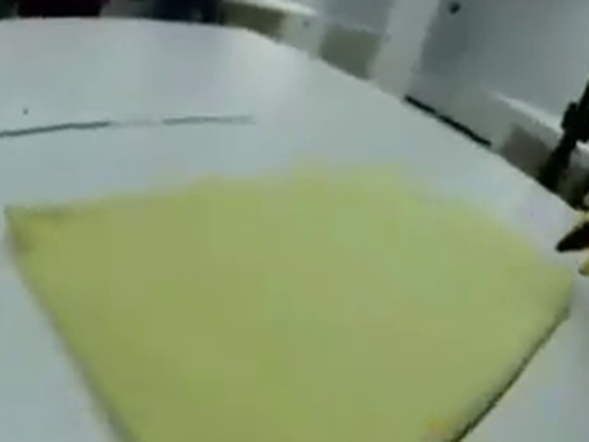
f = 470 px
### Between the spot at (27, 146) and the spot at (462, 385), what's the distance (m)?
Close to 0.324 m.

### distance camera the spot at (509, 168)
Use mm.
Close to 707 mm.

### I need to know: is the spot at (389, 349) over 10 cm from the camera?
yes

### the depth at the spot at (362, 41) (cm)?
The depth is 405.4 cm.

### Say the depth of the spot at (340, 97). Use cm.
I'd say 71.2 cm.

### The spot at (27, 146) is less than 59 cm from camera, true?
yes

